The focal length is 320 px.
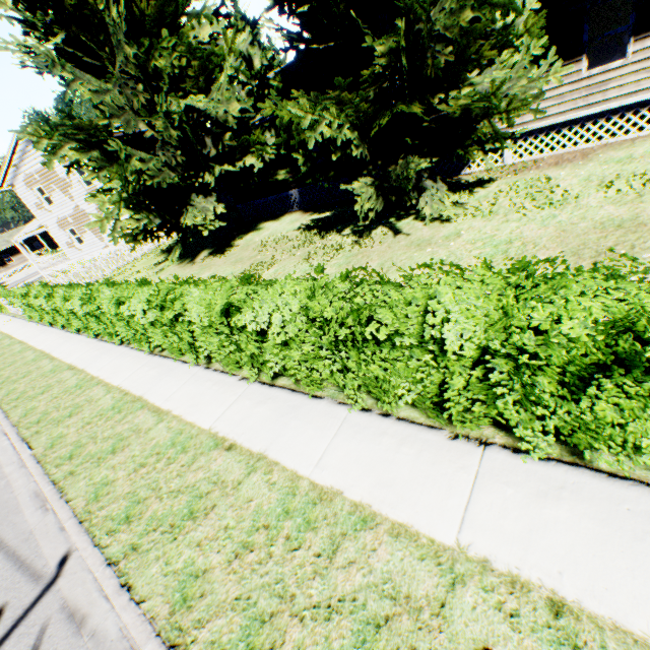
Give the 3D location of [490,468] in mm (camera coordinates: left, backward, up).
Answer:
(-1705, -3357, -1485)

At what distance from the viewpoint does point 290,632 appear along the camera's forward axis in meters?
2.82

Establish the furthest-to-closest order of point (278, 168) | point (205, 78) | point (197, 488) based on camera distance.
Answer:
1. point (278, 168)
2. point (205, 78)
3. point (197, 488)

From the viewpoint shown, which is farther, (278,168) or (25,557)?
(278,168)

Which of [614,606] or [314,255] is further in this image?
[314,255]

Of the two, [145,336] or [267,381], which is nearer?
[267,381]

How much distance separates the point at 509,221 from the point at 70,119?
14.9 meters

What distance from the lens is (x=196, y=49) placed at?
38.7 feet

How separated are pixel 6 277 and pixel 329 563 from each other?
79.4 metres

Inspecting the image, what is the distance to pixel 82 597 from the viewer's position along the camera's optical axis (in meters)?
3.88

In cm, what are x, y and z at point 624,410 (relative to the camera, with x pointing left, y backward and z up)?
(-240, -261, -69)

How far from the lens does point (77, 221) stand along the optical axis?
1066 inches

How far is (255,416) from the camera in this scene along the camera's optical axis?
5.26 meters

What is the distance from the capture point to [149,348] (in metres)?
8.78

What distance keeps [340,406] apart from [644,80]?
12.2 m

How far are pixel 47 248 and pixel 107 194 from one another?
6387 centimetres

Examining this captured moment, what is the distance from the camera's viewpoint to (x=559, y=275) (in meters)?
2.99

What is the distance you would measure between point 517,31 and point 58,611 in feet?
43.6

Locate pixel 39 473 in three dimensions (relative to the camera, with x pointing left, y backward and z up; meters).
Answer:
(5.32, -6.05, -2.77)

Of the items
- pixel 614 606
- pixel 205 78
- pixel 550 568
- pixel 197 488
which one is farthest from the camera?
pixel 205 78

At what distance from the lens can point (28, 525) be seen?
5.20 m

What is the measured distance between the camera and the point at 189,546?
12.5 feet

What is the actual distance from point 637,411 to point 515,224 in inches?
251
